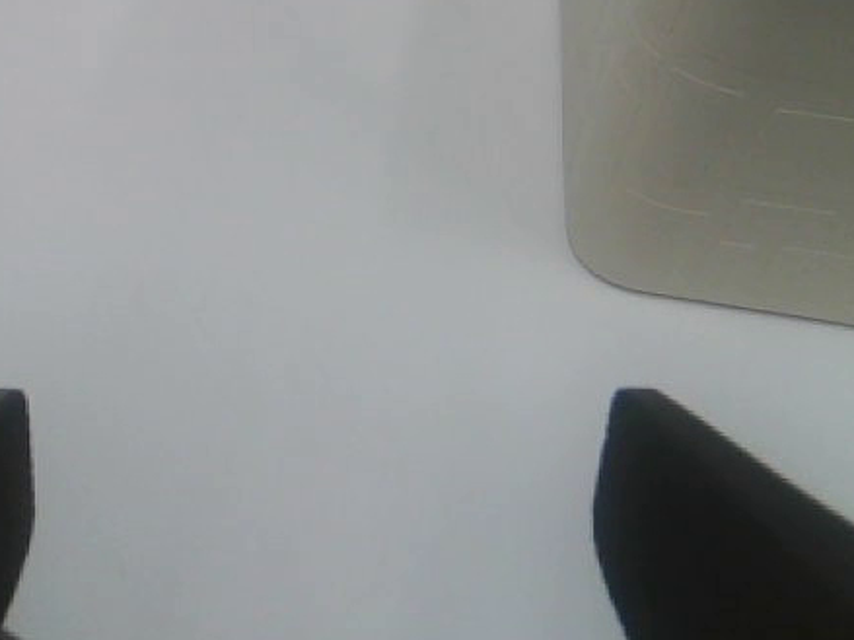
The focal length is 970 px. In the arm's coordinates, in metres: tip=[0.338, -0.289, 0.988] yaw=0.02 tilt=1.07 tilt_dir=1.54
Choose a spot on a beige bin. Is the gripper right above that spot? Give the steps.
Beige bin: at (753, 104)
Where the gripper would land: below the picture
Offset right in the picture: about 0.174 m
Offset up in the picture: about 0.202 m
Picture right, in the arm's axes = (cos(yaw), sin(yaw)) = (cos(0.02), sin(0.02)) = (1.000, 0.020)
Picture up, in the arm's axes = (-sin(yaw), cos(yaw)) = (-0.020, 1.000)
Move = offset right * picture right + offset up * picture up = 0.174 * (1.000, 0.020) + 0.202 * (-0.020, 1.000) = (0.170, 0.205) m
New position = tip + move = (0.338, -0.289) + (0.170, 0.205) = (0.508, -0.084) m
Distance to move = sqrt(0.170^2 + 0.205^2) = 0.266 m
Lined up (within 0.02 m)? 0.266 >= 0.02, so no
